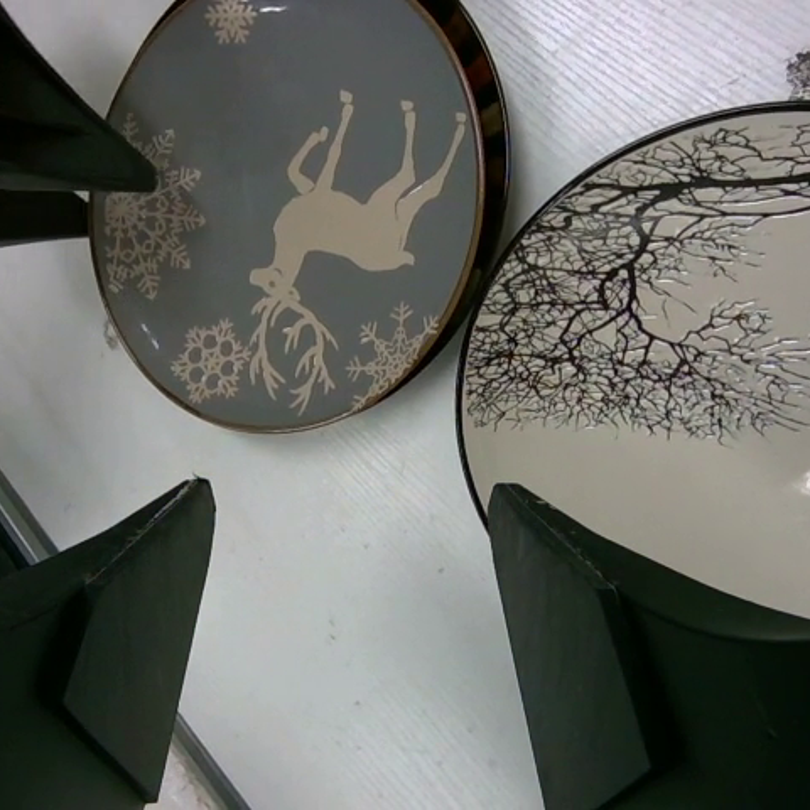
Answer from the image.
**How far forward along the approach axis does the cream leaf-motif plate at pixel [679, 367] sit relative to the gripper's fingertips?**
95 mm

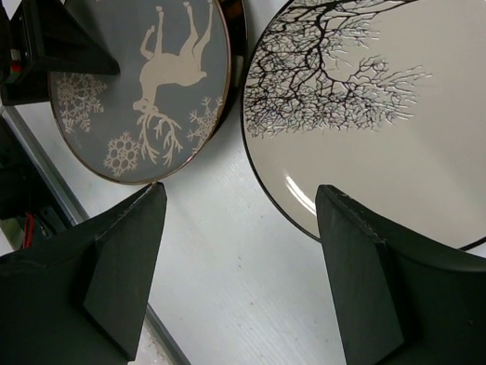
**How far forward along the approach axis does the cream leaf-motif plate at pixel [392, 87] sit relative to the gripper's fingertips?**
119 mm

